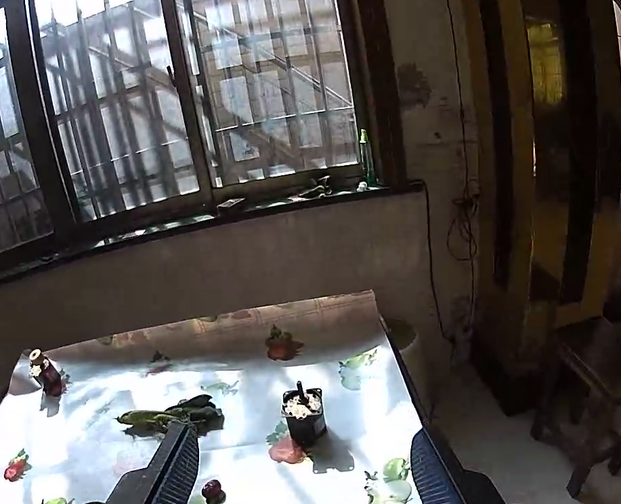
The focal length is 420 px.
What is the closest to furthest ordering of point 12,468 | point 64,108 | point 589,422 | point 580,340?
point 12,468 → point 580,340 → point 589,422 → point 64,108

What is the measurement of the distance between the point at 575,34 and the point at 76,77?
5.583 ft

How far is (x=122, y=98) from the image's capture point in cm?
137.3

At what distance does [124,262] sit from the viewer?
1.42 metres

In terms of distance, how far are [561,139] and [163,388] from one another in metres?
1.28

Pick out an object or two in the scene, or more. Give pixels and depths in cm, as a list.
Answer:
- wooden stool [604,391]: 88.4 cm
- black pot [307,424]: 55.5 cm
- dark fruit [211,489]: 48.5 cm

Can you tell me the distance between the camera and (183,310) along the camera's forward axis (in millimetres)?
1508

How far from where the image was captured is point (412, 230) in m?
1.52

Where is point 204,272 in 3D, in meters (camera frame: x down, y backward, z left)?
(0.068, -1.469, 0.381)

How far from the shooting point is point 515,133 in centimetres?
118.3

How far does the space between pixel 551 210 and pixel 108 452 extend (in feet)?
4.40

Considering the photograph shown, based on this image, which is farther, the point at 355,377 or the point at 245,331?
the point at 245,331

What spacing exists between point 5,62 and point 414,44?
1.56 metres

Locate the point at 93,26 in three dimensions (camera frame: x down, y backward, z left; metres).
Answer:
(-0.893, -1.253, 0.792)

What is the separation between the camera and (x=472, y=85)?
1.33m

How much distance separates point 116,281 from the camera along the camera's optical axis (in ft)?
4.71

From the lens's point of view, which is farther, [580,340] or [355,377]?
[580,340]

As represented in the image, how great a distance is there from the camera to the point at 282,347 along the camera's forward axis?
80.2cm
